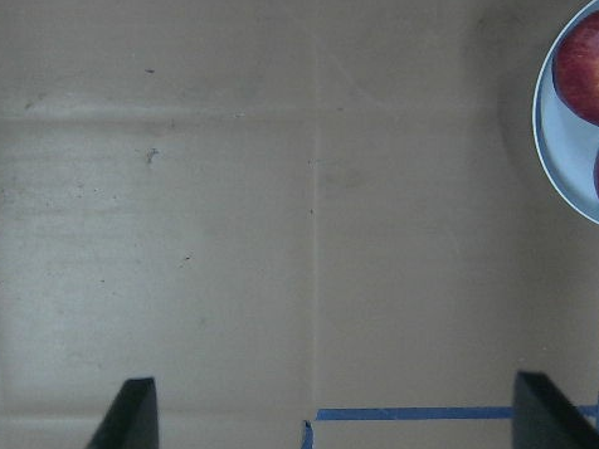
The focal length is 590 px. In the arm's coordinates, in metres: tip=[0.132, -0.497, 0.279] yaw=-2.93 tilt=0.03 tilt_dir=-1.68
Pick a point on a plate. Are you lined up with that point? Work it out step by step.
Plate: at (551, 147)
Going straight down, the gripper lands at: (302, 223)
Gap right in the picture ≈ 0.183 m
Gap up in the picture ≈ 0.054 m
Picture right, in the arm's axes = (cos(yaw), sin(yaw)) = (cos(-2.93), sin(-2.93)) = (-0.978, -0.210)
Picture up, in the arm's axes = (-sin(yaw), cos(yaw)) = (0.210, -0.978)
Move = gap right × picture right + gap up × picture up = 0.183 × (-0.978, -0.210) + 0.054 × (0.210, -0.978) = (-0.168, -0.091) m
Goal = tip + move = (0.132, -0.497) + (-0.168, -0.091) = (-0.036, -0.588) m
Distance to move = √((-0.168)² + (-0.091)²) = 0.191 m
Lined up (within 0.02 m)? 0.191 ≥ 0.02, so no
